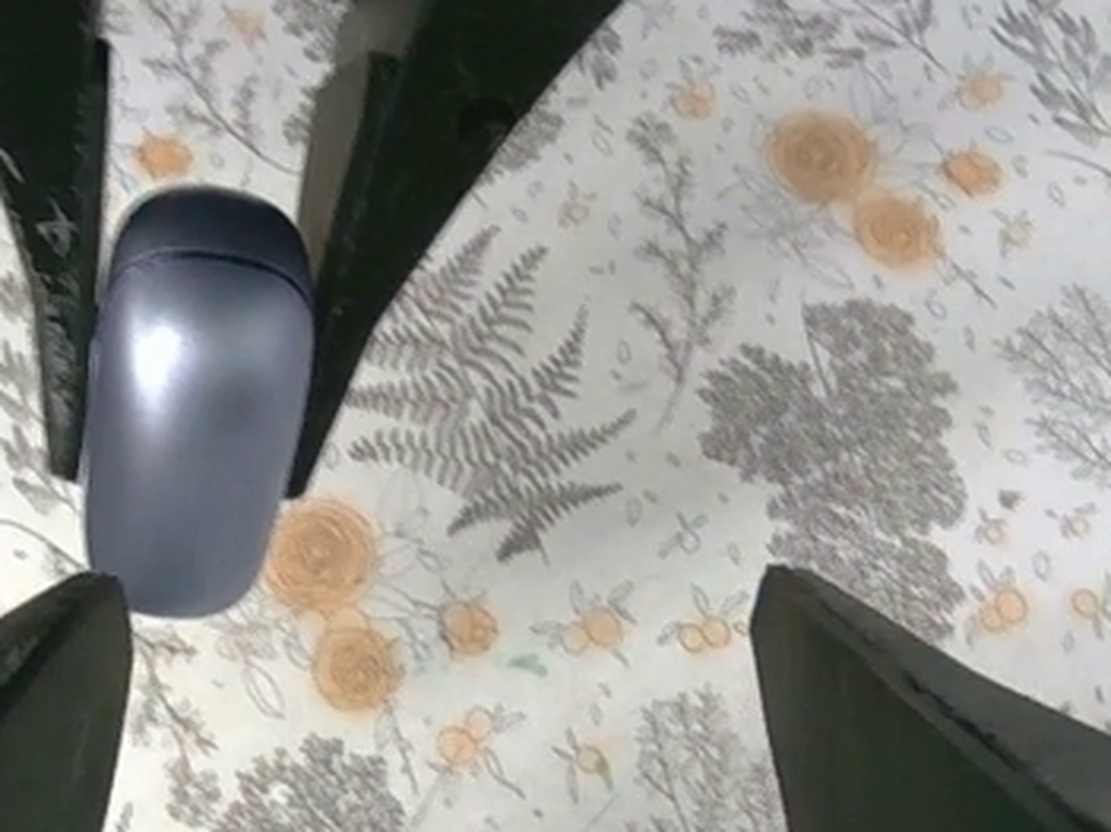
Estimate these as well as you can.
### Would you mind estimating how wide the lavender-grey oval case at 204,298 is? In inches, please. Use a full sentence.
The real width of the lavender-grey oval case at 204,298 is roughly 1 inch.

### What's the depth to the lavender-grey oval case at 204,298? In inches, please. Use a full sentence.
From where the picture was taken, the lavender-grey oval case at 204,298 is about 7 inches away.

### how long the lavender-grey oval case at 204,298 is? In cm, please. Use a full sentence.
The length of the lavender-grey oval case at 204,298 is about 6 centimeters.

